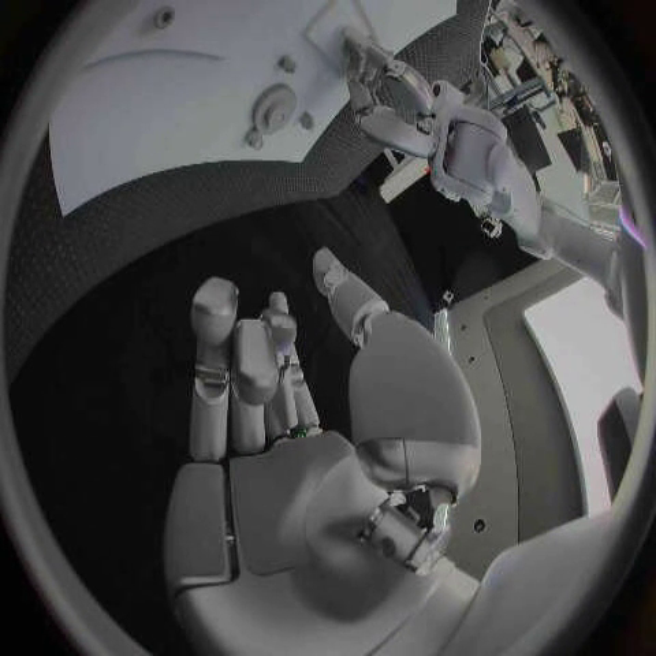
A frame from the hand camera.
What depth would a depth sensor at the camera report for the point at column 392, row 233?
2144 millimetres
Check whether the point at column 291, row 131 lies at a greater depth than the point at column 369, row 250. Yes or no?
no
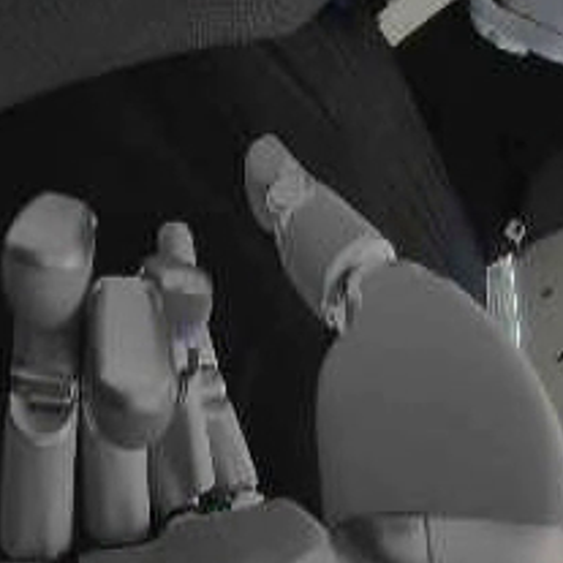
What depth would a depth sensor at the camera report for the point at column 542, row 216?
2447 millimetres
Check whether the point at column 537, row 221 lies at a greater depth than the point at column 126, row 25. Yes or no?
yes
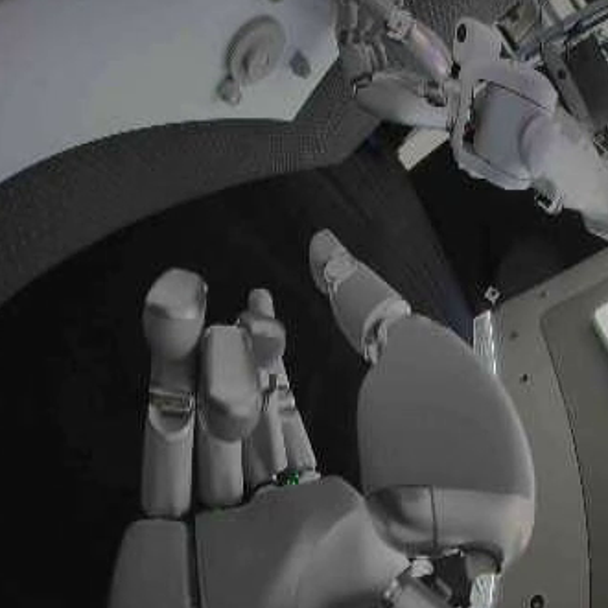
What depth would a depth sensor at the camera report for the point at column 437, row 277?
2188 millimetres
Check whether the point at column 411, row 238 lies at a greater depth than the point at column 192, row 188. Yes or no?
yes
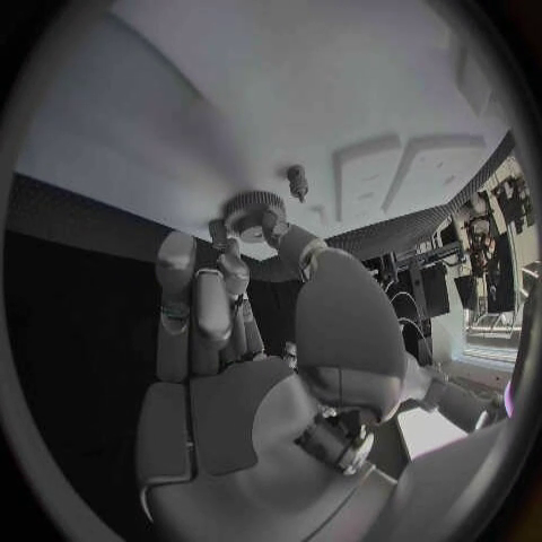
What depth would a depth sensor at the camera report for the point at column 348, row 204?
141 millimetres
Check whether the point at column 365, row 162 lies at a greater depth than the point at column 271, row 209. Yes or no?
no
